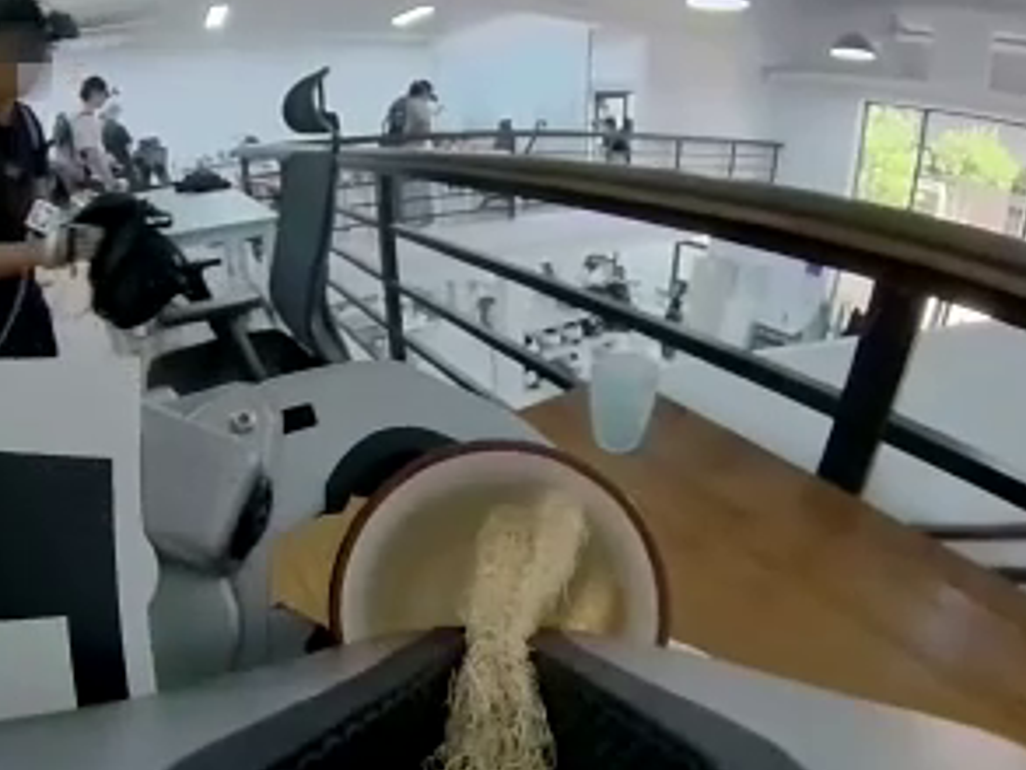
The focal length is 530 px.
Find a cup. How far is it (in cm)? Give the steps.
Pixel: (625, 386)
Edges: (625, 351), (625, 449)
Apparent size = 449 - 351 = 98 px
True size ~ 11.4 cm
Depth = focal length * true size / apparent size = 530 * 11.4 / 98 = 61.7 cm
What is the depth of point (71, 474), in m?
0.070
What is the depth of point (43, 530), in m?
0.066
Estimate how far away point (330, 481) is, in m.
0.138
